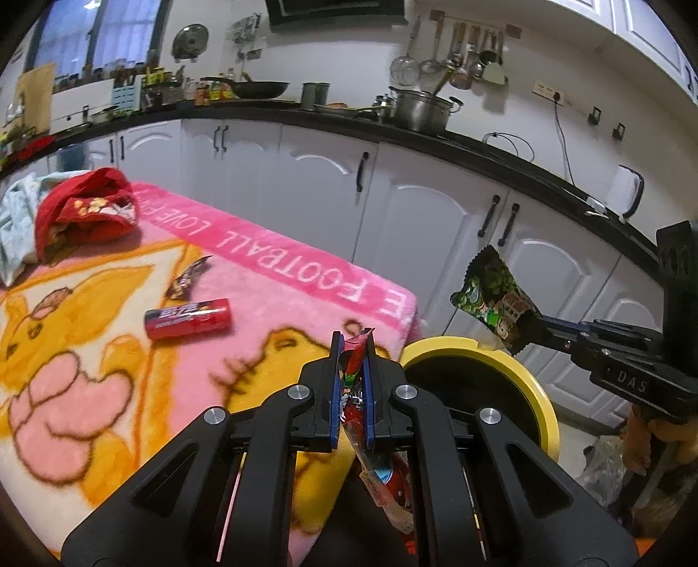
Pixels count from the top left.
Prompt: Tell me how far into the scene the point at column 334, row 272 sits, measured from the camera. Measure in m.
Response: 0.363 meters

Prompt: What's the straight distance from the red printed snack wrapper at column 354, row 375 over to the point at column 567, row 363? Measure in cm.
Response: 94.3 centimeters

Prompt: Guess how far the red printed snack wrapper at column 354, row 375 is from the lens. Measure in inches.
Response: 4.1 inches

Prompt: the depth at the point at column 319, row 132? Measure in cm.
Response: 78.5 centimeters

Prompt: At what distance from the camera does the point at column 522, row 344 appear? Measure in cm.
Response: 16.0 centimeters

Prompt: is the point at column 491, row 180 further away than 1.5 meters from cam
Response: no

